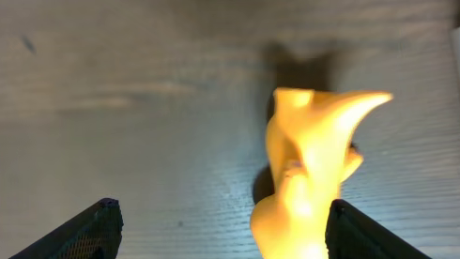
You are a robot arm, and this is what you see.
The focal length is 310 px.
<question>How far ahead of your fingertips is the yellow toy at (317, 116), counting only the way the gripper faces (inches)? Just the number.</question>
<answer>4.2</answer>
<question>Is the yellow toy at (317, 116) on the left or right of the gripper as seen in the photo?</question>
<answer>right</answer>
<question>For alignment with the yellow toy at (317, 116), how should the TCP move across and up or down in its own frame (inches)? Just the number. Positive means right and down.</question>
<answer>[2.6, 0.8]</answer>
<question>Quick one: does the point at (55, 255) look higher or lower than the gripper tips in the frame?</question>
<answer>lower</answer>
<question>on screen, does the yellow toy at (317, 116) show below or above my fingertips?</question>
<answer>above</answer>
